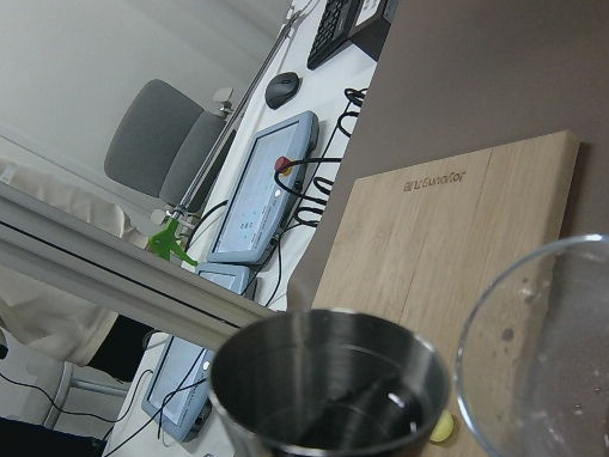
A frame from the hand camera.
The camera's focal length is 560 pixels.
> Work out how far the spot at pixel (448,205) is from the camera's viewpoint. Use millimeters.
467
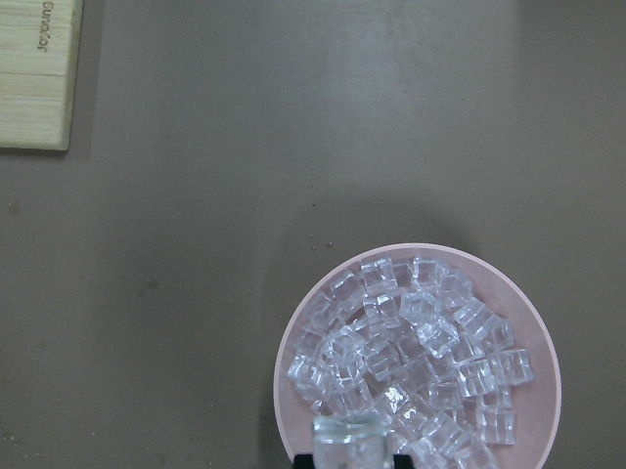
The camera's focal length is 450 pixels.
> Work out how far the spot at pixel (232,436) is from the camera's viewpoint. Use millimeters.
396
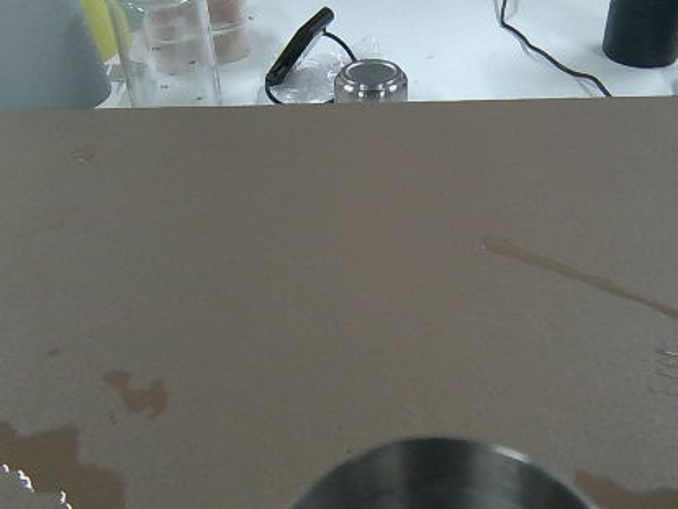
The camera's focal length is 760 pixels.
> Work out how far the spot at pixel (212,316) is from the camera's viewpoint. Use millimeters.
304
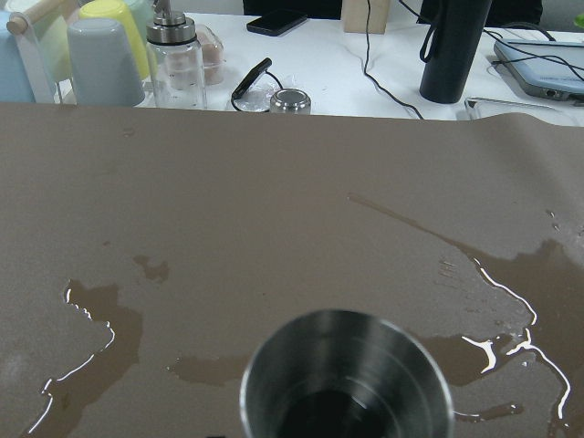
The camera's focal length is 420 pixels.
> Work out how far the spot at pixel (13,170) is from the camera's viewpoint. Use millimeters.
345
